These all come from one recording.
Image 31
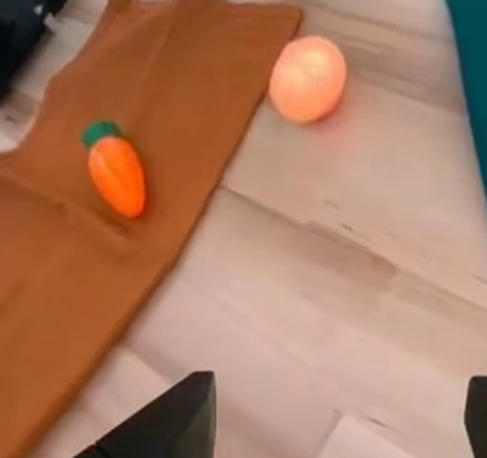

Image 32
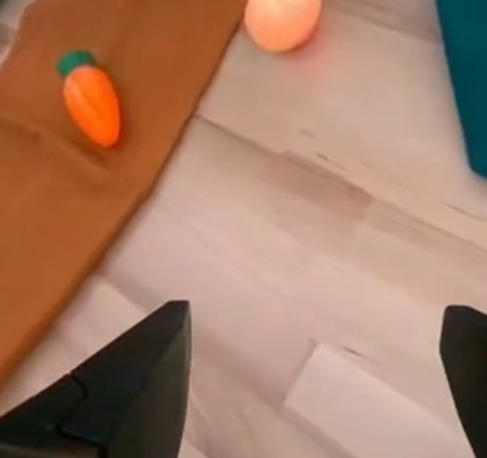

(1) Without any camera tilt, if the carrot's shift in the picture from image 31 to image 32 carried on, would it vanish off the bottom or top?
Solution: top
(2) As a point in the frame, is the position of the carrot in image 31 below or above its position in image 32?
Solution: below
